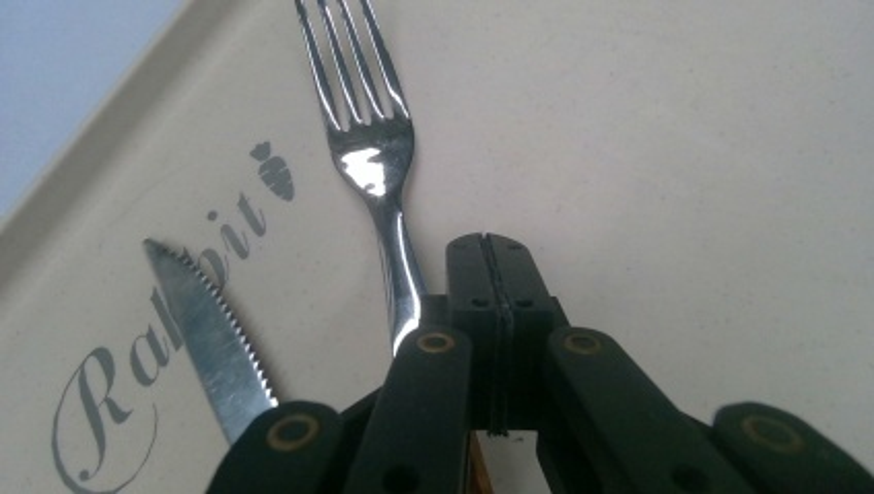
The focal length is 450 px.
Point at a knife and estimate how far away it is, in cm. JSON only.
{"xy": [238, 390], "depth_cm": 11.7}
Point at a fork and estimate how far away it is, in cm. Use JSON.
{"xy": [367, 130], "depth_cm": 12.9}
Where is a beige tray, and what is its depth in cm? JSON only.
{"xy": [644, 138], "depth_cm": 12.3}
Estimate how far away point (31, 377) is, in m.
0.12
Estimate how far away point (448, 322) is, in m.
0.08
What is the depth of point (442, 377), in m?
0.06
